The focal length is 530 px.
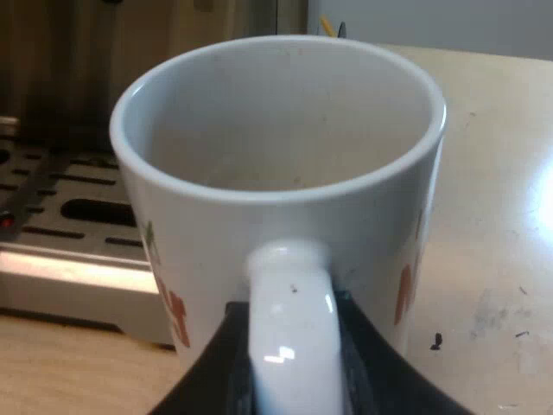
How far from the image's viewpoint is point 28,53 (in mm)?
341

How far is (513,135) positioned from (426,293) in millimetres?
235

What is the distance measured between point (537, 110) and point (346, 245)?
506mm

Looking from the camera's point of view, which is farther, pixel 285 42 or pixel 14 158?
pixel 14 158

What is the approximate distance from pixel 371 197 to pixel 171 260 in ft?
0.169

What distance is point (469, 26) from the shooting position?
3.024 ft

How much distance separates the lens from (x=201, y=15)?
0.308 meters

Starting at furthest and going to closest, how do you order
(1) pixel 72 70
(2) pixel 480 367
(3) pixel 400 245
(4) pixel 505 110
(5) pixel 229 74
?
(4) pixel 505 110 → (1) pixel 72 70 → (2) pixel 480 367 → (5) pixel 229 74 → (3) pixel 400 245

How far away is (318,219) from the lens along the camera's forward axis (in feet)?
0.377

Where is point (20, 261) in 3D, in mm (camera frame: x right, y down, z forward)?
(-144, 24, 291)

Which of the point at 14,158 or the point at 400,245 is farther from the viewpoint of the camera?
the point at 14,158

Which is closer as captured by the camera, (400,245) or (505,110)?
(400,245)

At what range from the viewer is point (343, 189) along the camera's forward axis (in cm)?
11.3

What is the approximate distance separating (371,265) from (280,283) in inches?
1.47

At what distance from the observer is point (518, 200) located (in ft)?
1.443

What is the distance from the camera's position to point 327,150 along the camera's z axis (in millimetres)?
178

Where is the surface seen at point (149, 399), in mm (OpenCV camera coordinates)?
(-74, 100, 292)

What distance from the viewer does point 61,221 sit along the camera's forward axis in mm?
312

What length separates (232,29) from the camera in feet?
1.018

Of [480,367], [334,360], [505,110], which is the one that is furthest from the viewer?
[505,110]

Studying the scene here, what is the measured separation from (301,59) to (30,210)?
0.228m

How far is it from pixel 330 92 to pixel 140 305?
17.7 cm

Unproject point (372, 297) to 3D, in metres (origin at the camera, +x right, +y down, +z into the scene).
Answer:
(0.023, 0.021, 0.140)
